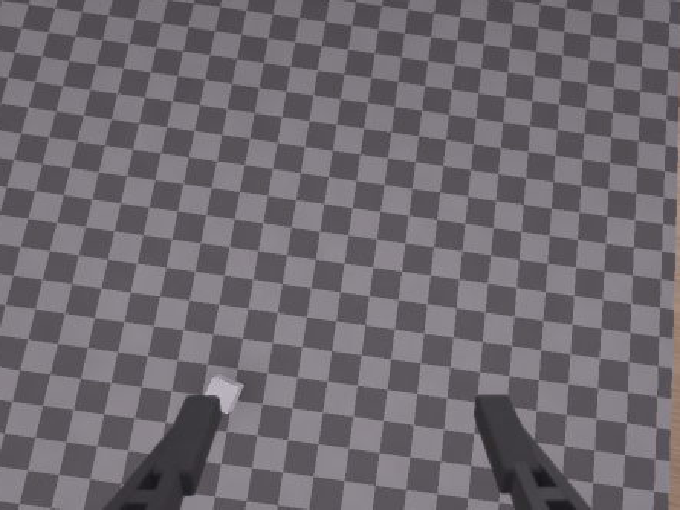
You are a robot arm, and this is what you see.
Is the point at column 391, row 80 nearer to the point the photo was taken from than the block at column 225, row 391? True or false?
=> false
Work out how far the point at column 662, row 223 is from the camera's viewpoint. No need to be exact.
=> 40 centimeters
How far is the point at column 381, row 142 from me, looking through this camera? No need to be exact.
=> 41 centimeters
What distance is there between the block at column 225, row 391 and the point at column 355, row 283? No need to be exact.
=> 13 centimeters
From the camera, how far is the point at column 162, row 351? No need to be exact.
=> 38 centimeters
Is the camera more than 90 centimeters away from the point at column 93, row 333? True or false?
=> false
